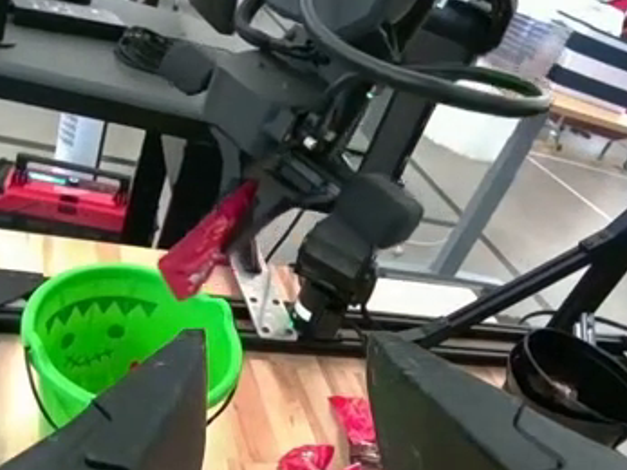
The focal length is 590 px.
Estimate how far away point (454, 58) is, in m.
0.53
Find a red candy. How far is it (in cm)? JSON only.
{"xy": [306, 461], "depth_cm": 53.5}
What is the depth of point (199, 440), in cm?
9.4
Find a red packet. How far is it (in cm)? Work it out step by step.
Position in the image: (188, 263)
Endpoints: (168, 285), (251, 202)
Span in the image = √((251 − 168)² + (285 − 202)²) = 117 px
Physical span ≈ 7.5 cm
Distance from the camera = focal length × physical span ÷ span in the image = 590 × 7.5 ÷ 117 = 37.8 cm
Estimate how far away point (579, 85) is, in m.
2.26
